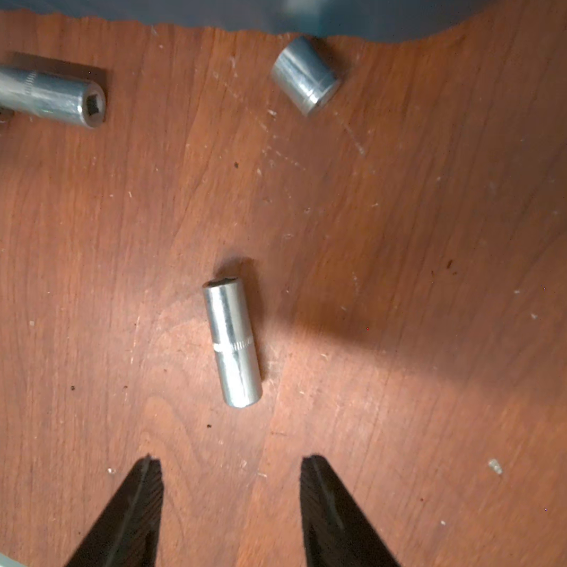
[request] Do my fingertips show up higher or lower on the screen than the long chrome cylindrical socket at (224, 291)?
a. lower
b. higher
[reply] a.
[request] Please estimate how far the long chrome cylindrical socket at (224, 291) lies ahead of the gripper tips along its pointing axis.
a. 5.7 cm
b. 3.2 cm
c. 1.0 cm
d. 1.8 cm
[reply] a.
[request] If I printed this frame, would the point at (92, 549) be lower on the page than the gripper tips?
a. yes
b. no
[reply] a.
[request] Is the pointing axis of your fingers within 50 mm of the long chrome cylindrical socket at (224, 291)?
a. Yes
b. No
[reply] a.
